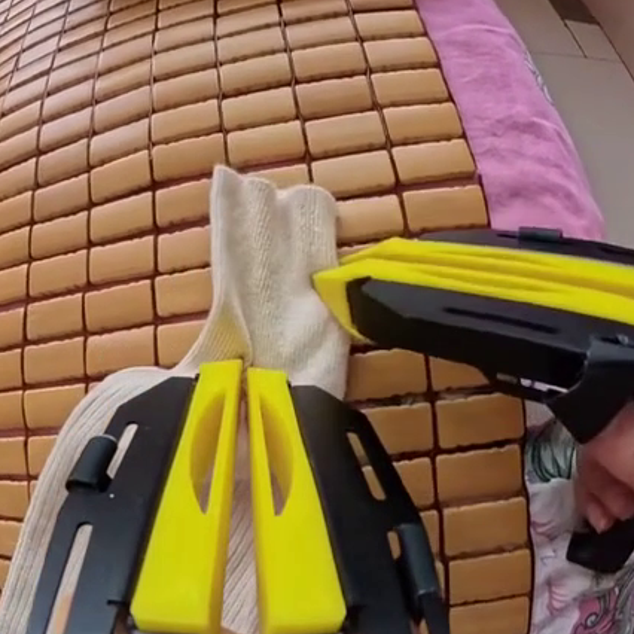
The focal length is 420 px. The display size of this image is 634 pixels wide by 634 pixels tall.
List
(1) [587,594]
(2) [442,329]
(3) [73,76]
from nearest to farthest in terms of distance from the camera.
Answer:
(2) [442,329]
(1) [587,594]
(3) [73,76]

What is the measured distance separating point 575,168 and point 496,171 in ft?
0.205

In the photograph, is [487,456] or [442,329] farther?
[487,456]

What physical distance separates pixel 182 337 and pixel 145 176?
0.100m

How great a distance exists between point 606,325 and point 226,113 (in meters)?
0.218

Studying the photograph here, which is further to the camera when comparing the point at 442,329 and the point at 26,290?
the point at 26,290

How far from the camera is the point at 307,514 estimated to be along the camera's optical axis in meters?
0.076

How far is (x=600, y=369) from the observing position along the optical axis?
0.305 ft

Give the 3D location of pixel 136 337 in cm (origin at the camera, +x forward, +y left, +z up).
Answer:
(20.5, 9.4, -0.9)

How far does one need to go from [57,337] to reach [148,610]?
20.4 cm

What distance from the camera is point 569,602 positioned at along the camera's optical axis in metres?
0.172

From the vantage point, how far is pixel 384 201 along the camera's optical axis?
213 mm

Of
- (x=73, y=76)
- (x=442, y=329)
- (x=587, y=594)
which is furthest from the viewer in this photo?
(x=73, y=76)

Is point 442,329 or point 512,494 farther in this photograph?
point 512,494

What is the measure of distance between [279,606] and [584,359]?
91 millimetres

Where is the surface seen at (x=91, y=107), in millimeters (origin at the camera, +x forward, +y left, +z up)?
(239, 146, 146)

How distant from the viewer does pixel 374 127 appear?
22.2 centimetres

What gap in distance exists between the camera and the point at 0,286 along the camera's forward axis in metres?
0.218

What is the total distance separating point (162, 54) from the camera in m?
0.242

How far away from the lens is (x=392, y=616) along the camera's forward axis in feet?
0.190

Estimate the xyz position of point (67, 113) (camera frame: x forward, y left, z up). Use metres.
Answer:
(0.241, 0.167, 0.147)

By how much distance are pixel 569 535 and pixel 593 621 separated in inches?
2.49

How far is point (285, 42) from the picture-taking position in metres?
0.238
